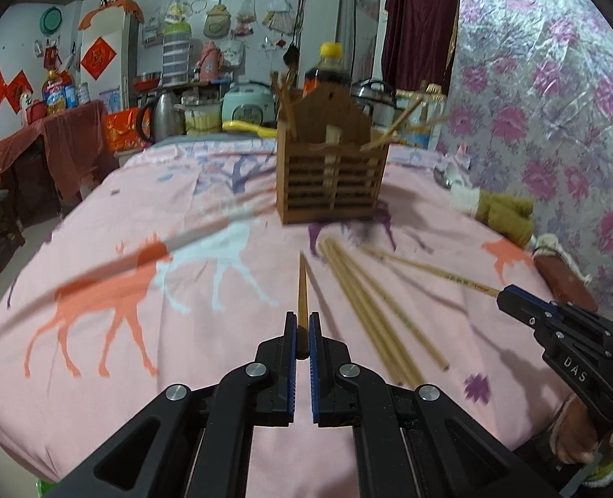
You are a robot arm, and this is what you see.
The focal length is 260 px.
I'd like the distance from the camera to the spot at (326, 40). Answer in cm. No need to be exact.
around 173 cm
I'd like the distance from the camera to the spot at (282, 82). Answer in cm. No need to be exact.
around 22 cm
I'd like the distance from the camera to the spot at (413, 368). Answer in cm. No need to be exact.
around 19 cm
I'd like the distance from the camera to the spot at (293, 159). Answer in cm. No need to be exact.
around 30 cm
I'd like the distance from the camera to the spot at (302, 203). Answer in cm. No need to be exact.
around 34 cm
I'd like the distance from the camera to the spot at (310, 111). Answer in cm. No need to be exact.
around 32 cm
Please tell me the depth of the spot at (286, 134) as seen from the camera. Answer in cm. No need to be exact.
around 28 cm
